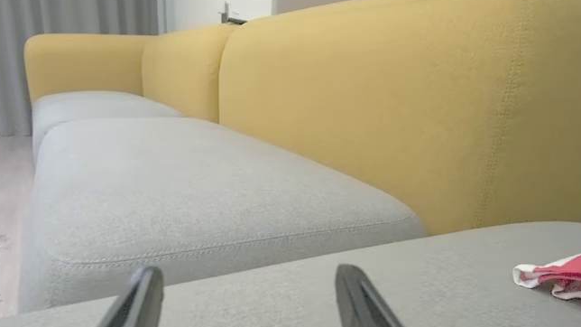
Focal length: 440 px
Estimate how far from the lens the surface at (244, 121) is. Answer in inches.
Around 55.6 in

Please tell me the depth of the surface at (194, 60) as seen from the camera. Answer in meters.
Around 1.772 m

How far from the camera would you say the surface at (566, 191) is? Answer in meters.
Around 0.750 m

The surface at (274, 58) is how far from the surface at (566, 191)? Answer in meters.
Around 0.759 m

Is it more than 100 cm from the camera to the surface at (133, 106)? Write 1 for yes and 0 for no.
1

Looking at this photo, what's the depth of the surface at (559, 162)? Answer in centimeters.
Around 72.1 cm

